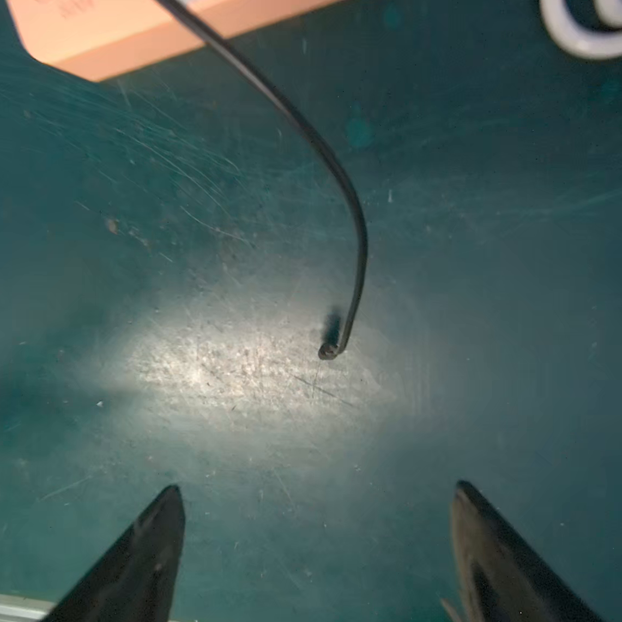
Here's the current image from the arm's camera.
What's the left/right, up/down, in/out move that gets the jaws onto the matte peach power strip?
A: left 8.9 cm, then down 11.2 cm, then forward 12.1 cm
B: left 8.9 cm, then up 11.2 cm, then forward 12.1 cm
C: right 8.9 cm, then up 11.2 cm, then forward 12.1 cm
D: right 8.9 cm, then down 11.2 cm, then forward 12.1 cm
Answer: B: left 8.9 cm, then up 11.2 cm, then forward 12.1 cm
